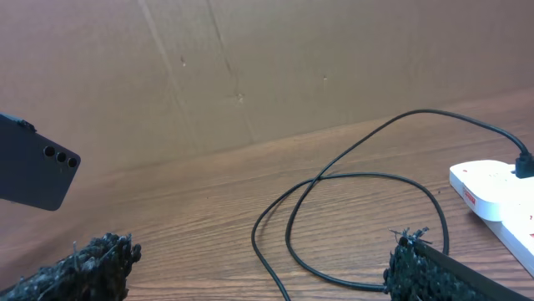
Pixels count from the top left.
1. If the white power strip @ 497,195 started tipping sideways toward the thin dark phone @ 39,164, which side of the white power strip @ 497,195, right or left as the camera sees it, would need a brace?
left
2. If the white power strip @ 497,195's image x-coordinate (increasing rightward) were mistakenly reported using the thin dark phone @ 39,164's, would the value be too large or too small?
too small
